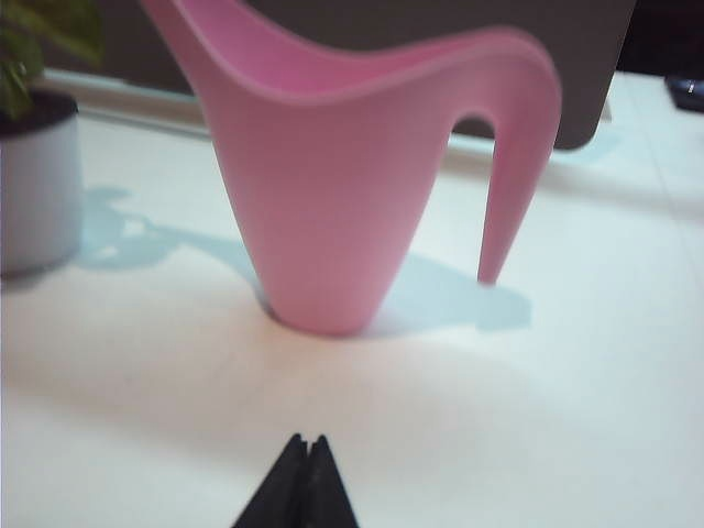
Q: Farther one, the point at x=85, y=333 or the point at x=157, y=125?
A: point at x=157, y=125
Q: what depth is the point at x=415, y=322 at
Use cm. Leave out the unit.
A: 39.2
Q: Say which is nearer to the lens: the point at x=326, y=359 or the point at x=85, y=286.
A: point at x=326, y=359
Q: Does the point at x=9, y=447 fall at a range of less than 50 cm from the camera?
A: yep
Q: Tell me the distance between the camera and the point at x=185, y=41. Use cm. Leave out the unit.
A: 27.7
